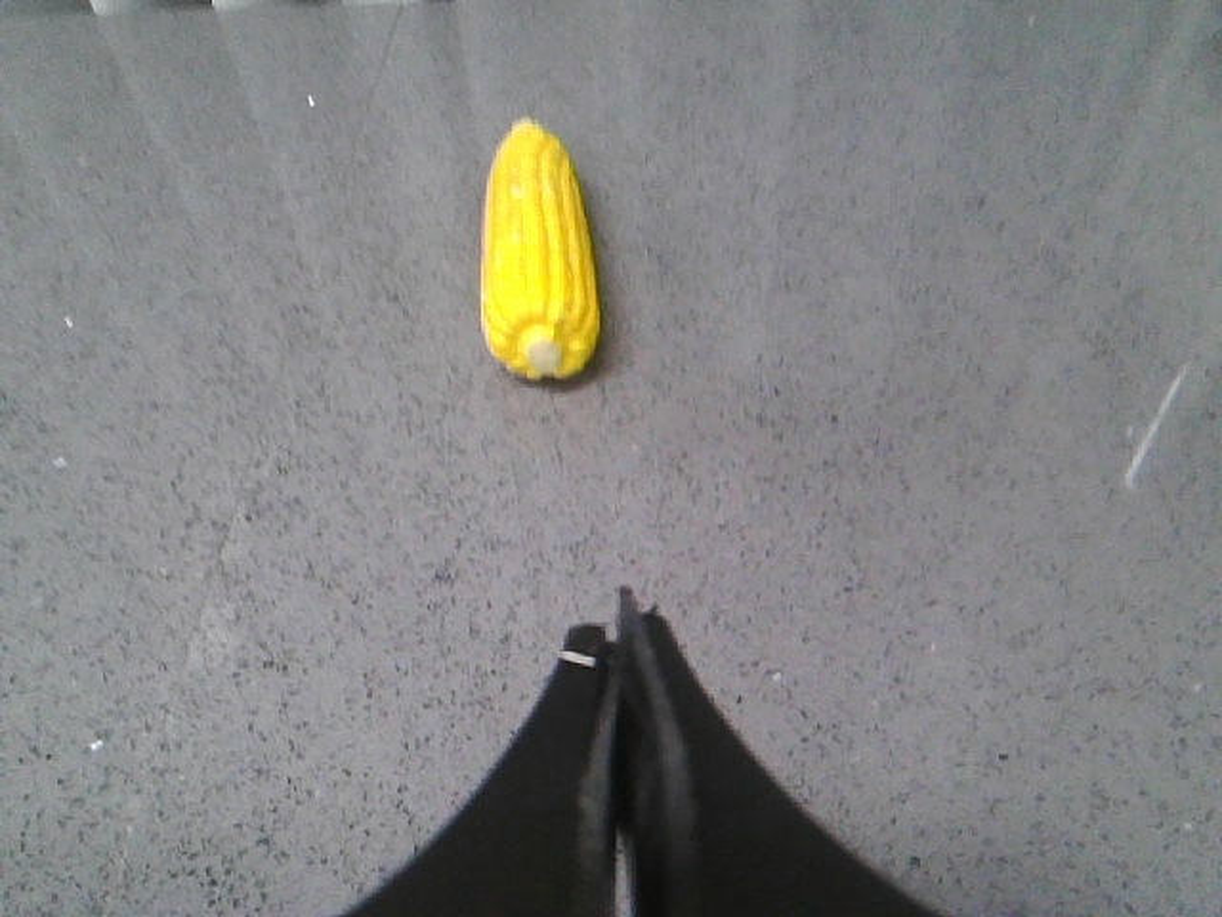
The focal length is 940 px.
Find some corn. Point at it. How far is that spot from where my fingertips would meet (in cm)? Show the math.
Where the fingertips would meet: pixel (629, 694), depth ≈ 11.7 cm
Corn: pixel (537, 291), depth ≈ 37.9 cm
Forward = object depth − fingertip depth = 37.9 − 11.7 = 26.2 cm
Right of the fingertips ≈ -3.0 cm
Down from the fingertips ≈ -9.0 cm
Total distance = √(forward² + right² + down²) = √(26.2² + (-3.0)² + (-9.0)²) = 27.9 cm
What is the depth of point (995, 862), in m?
0.273
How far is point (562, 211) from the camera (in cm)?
42.2
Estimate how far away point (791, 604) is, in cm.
33.0
